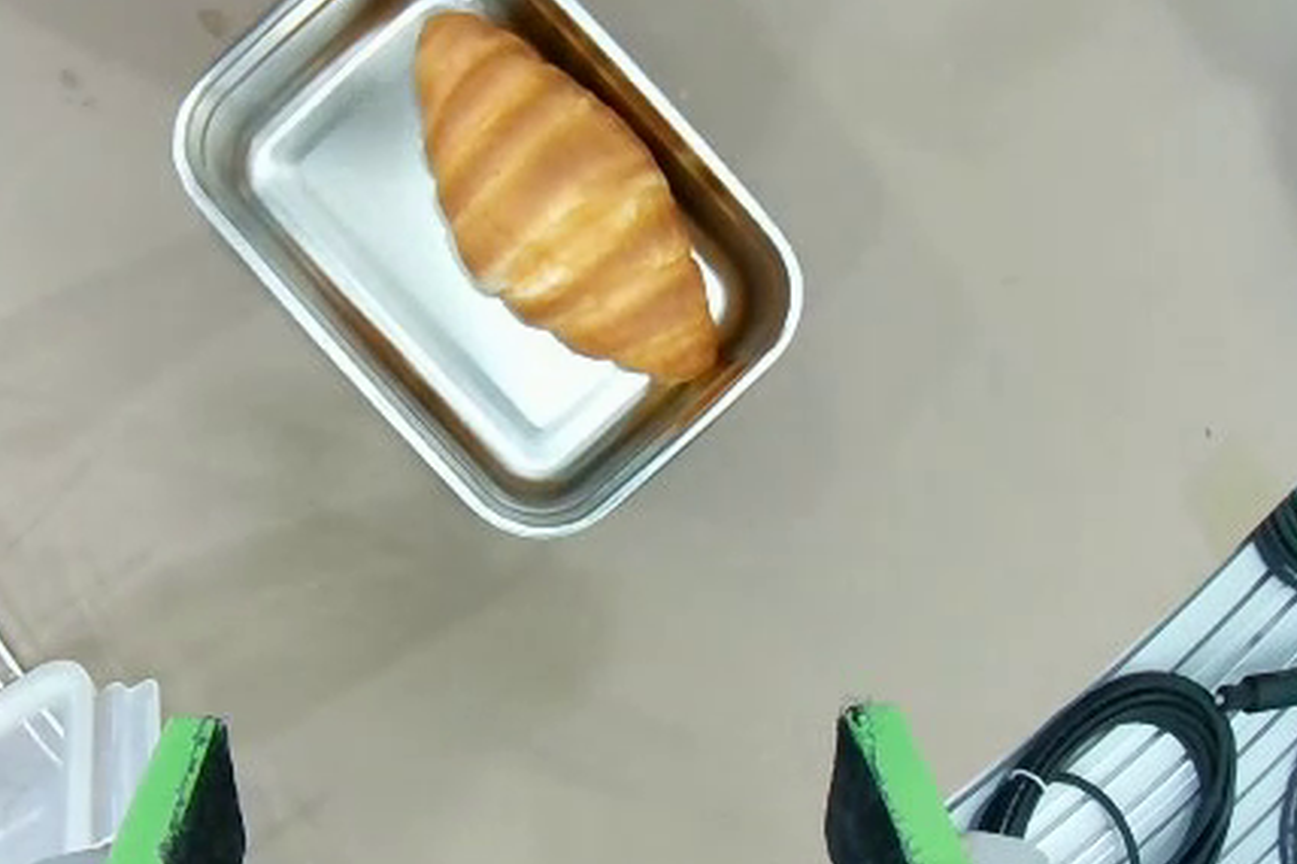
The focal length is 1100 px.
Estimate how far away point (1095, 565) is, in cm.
39.0
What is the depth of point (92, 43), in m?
0.375
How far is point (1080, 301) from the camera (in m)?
0.380
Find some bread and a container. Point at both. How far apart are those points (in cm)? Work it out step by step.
Bread: pixel (565, 216), depth: about 33.5 cm
Container: pixel (301, 156), depth: about 37.7 cm
Offset across the image: about 9.5 cm
Depth offset = 37.7 - 33.5 = 4.2 cm
Total distance = sqrt(offset across the image^2 + depth offset^2) = sqrt(9.5^2 + 4.2^2) = 10.4 cm
